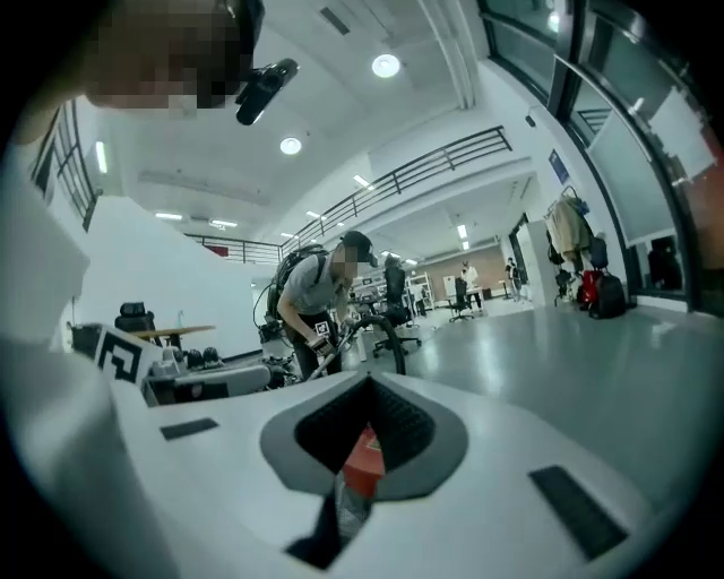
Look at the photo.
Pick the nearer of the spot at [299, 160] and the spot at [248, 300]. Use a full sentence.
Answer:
Out of the spot at [299, 160] and the spot at [248, 300], closest to the camera is the spot at [248, 300].
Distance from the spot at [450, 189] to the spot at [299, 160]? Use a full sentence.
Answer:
The spot at [299, 160] and the spot at [450, 189] sit about 4.87 meters from each other.
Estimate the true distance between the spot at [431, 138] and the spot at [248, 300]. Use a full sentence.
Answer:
The vector from the spot at [431, 138] to the spot at [248, 300] has a length of 6.22 meters.
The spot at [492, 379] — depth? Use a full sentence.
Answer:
The spot at [492, 379] is at a depth of 0.96 meters.
